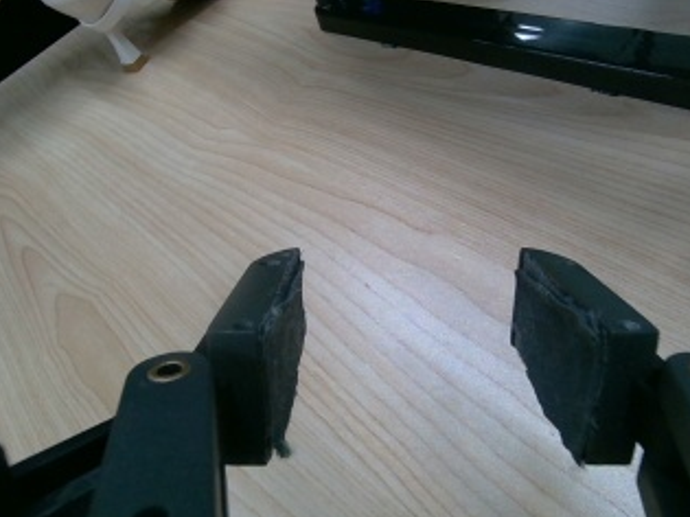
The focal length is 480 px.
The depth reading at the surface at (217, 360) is 7.2 cm.
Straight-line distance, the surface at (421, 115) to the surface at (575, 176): 8.4 cm.
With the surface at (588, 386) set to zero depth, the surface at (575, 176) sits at 11.3 cm.
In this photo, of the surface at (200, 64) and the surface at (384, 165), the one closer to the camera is the surface at (384, 165).
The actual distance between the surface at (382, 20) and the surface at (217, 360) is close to 25.9 cm.
